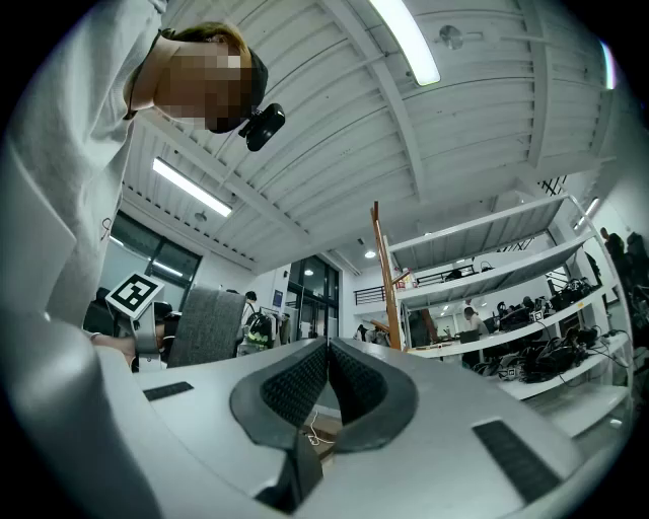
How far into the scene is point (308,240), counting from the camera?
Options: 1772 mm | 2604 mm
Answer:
2604 mm
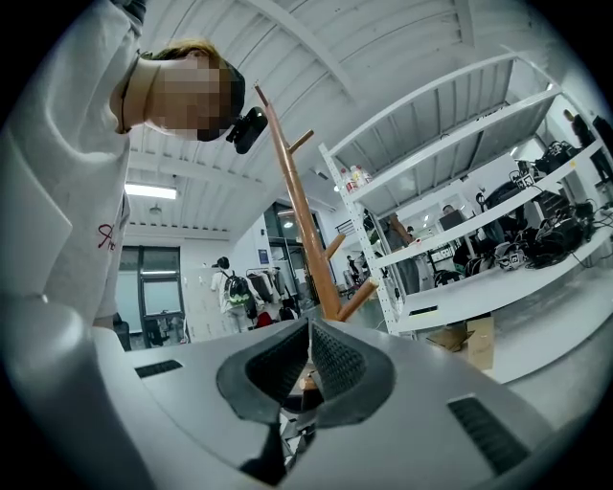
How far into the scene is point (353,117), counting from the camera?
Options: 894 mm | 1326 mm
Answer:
1326 mm
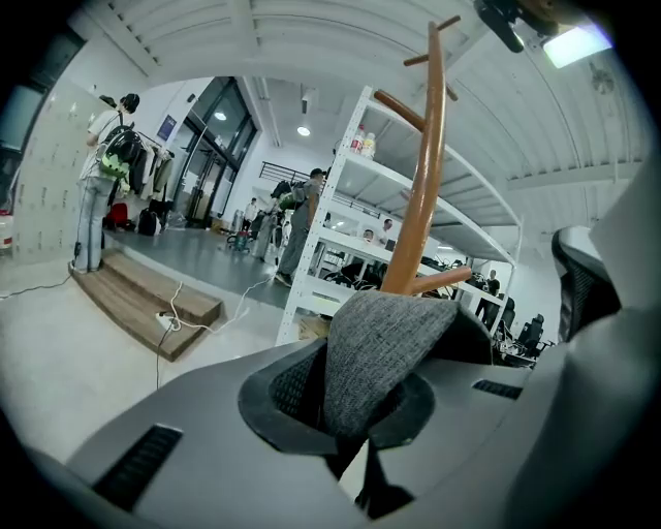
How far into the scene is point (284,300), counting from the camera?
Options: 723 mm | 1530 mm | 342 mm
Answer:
1530 mm
